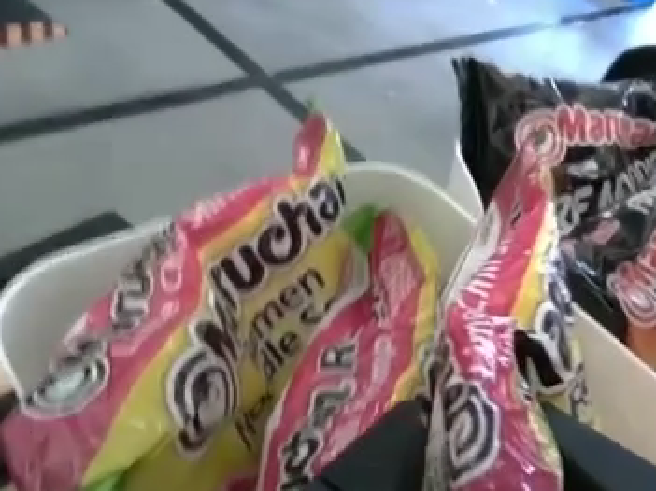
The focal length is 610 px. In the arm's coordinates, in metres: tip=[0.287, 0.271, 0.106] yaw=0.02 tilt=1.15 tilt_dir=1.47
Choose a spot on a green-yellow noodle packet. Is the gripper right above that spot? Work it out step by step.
Green-yellow noodle packet: at (490, 422)
Spot straight below the gripper: (472, 431)
Gap right in the image ≈ -0.008 m (measured in the arm's xy plane; from this camera angle, the point appears right of the landing spot)
Gap up in the image ≈ -0.019 m
Image right, in the arm's axes = (cos(yaw), sin(yaw)) = (cos(0.02), sin(0.02)) = (1.000, 0.020)
Image up, in the arm's axes = (-sin(yaw), cos(yaw)) = (-0.020, 1.000)
Move = gap right * image right + gap up * image up = -0.008 * (1.000, 0.020) + (-0.019) * (-0.020, 1.000) = (-0.008, -0.019) m
Goal = tip + move = (0.287, 0.271) + (-0.008, -0.019) = (0.279, 0.252) m
Length of the move = sqrt((-0.008)^2 + (-0.019)^2) = 0.021 m
Lined up (within 0.02 m)? 0.021 >= 0.02, so no
